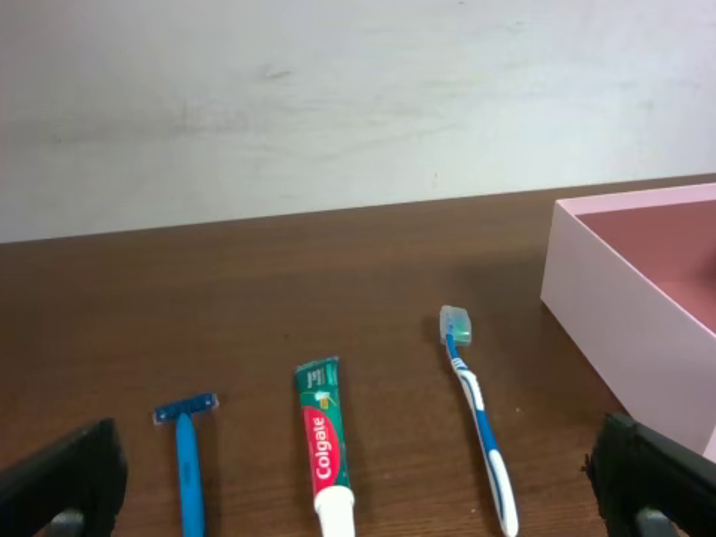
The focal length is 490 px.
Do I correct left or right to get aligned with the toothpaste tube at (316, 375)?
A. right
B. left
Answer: B
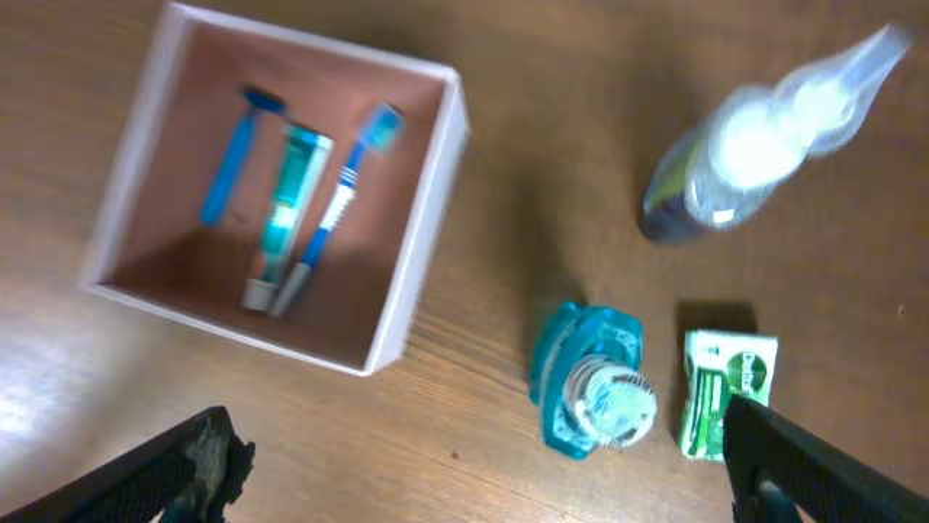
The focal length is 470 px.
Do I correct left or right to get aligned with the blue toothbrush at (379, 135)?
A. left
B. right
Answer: A
